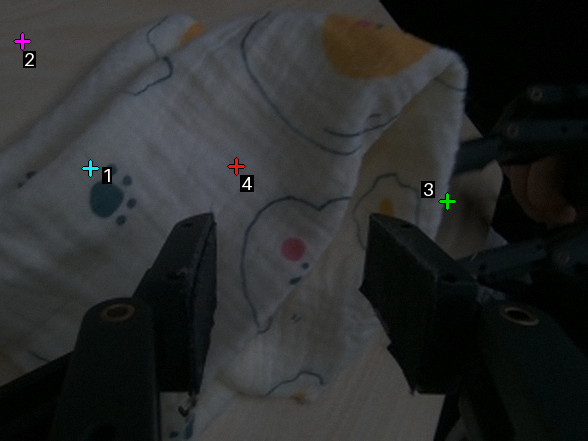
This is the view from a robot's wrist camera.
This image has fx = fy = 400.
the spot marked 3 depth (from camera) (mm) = 299
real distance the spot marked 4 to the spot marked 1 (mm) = 48
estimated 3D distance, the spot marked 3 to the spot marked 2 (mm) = 271
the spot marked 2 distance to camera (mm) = 145
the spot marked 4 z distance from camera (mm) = 136
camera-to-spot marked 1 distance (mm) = 124
